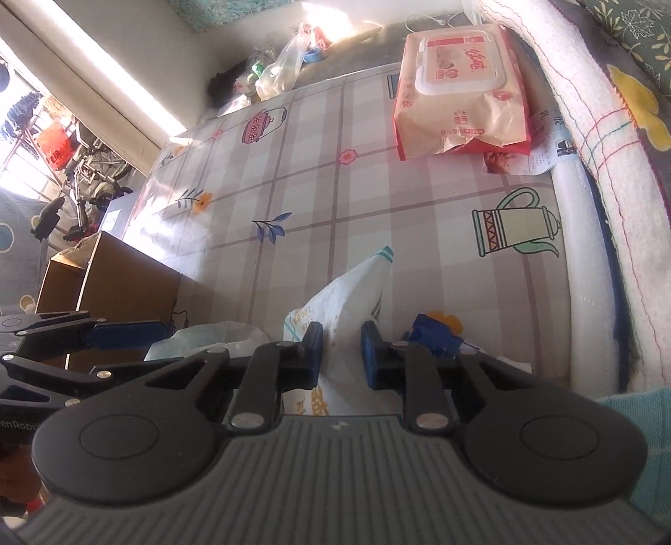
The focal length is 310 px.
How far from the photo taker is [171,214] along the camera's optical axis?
0.422 metres

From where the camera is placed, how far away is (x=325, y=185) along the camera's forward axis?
1.012ft

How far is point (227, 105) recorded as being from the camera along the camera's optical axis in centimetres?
149.0

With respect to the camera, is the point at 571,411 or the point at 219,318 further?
the point at 219,318

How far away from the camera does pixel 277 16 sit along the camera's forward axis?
1.307 meters

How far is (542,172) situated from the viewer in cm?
19.9

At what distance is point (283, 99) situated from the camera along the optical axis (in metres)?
0.418

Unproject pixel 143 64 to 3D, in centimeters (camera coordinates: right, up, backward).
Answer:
(-97.1, 93.8, -112.0)

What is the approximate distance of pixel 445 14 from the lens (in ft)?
3.826

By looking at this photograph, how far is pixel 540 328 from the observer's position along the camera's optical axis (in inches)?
6.83

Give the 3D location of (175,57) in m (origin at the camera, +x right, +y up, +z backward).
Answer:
(-0.894, 1.070, -1.293)

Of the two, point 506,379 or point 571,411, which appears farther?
point 506,379

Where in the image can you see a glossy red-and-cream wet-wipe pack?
(461,92)

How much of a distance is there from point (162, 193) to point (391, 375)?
516 mm

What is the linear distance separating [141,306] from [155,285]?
0.105ft

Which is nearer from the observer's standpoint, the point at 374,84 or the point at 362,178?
the point at 362,178

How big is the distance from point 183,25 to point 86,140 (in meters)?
0.888

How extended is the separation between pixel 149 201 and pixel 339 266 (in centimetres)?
41.8

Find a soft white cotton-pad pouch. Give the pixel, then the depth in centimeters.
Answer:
(352, 289), 12.2 centimeters
